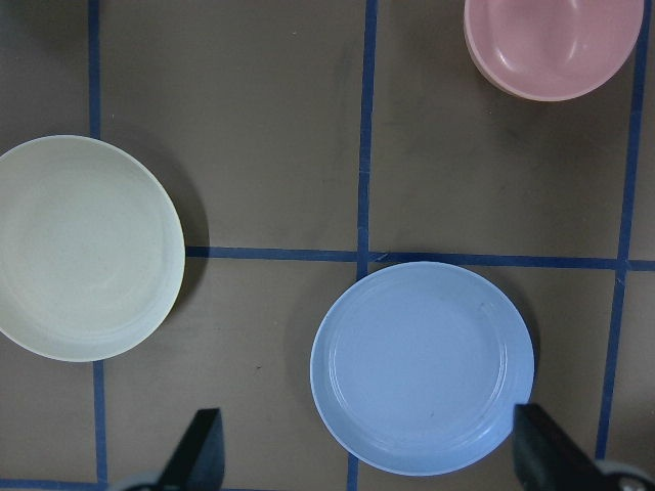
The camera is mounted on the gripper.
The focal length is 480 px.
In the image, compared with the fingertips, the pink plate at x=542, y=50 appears higher.
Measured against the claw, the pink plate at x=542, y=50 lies right.
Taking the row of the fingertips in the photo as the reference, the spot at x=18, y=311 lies above it.
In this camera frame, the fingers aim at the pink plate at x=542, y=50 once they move up.
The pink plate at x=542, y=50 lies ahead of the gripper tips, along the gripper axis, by 27.1 centimetres.
